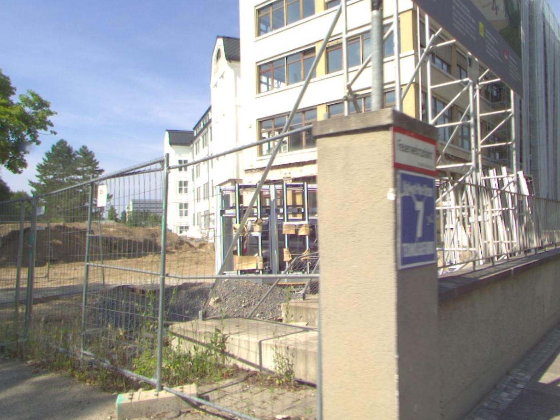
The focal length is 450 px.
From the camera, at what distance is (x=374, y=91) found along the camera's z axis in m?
2.57

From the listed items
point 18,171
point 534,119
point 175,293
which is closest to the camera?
point 175,293

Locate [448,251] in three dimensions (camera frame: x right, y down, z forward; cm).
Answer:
(121, 28, 316)

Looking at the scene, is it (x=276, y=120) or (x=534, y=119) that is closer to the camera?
(x=276, y=120)

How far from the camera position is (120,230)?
33615 mm

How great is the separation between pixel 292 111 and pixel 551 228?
14.5ft

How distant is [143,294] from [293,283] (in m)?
3.42

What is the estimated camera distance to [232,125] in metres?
43.8

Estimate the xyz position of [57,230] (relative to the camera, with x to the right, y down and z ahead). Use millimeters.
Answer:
(-12690, 1155, 26743)

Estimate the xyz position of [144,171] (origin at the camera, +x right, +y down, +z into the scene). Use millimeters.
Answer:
(-1223, -339, 4208)

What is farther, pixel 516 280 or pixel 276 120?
pixel 276 120

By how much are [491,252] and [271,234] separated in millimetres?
7016

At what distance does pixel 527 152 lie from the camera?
114ft

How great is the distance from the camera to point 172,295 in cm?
1000

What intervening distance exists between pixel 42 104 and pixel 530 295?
26.8 m

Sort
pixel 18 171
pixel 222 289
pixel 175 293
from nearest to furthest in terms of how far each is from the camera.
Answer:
pixel 222 289
pixel 175 293
pixel 18 171

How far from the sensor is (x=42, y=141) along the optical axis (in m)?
25.2

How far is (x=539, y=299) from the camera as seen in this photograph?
506 centimetres

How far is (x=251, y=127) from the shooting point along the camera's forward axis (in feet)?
105

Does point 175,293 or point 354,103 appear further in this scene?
point 175,293

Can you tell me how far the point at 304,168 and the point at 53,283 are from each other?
53.9 feet

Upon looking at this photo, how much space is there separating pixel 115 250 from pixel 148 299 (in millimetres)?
19438

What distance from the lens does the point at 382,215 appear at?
2284 mm
